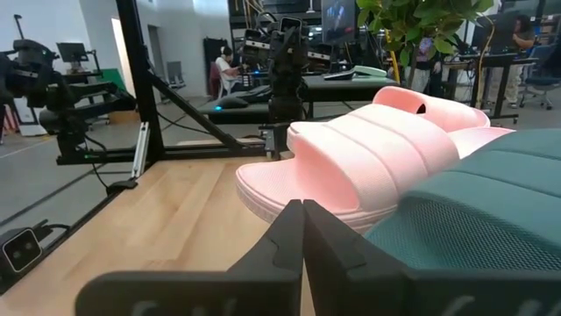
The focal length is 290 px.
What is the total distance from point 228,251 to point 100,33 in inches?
187.47

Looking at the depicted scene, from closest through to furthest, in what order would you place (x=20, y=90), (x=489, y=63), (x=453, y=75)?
(x=20, y=90) → (x=489, y=63) → (x=453, y=75)

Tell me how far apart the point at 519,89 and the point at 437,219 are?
4.94 m

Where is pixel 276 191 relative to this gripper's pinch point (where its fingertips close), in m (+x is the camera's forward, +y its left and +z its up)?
(0.075, 0.012, -0.003)

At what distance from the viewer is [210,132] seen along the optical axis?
2.466ft

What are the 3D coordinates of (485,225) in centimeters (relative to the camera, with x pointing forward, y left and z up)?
(10.5, -7.7, -2.5)

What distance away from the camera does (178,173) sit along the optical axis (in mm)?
682

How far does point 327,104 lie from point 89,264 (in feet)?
3.10

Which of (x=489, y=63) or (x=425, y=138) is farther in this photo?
(x=489, y=63)

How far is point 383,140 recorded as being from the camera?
18.0cm

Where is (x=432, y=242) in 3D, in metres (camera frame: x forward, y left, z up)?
(0.117, -0.064, -0.034)

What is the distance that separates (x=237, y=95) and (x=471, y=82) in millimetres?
3862

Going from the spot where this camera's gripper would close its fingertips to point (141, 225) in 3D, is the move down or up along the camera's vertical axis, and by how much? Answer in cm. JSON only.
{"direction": "down", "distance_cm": 9.1}

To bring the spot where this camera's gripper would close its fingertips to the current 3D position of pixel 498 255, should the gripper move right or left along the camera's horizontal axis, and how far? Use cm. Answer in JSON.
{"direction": "right", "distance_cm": 6.7}

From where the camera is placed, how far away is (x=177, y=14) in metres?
4.52

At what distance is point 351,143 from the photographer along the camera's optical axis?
0.602ft

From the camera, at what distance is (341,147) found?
18.1 centimetres

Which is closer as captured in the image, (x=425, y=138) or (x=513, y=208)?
(x=513, y=208)

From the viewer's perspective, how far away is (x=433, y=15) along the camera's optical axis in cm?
43.9

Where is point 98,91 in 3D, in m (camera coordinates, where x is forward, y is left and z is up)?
(0.801, 0.509, 0.191)

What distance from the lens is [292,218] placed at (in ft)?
0.28

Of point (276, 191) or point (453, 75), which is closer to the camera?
point (276, 191)

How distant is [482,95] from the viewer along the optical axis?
380.0 cm

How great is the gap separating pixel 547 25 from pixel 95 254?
507.7 centimetres

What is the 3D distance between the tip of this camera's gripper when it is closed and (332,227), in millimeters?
30

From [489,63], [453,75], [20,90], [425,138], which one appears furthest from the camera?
[453,75]
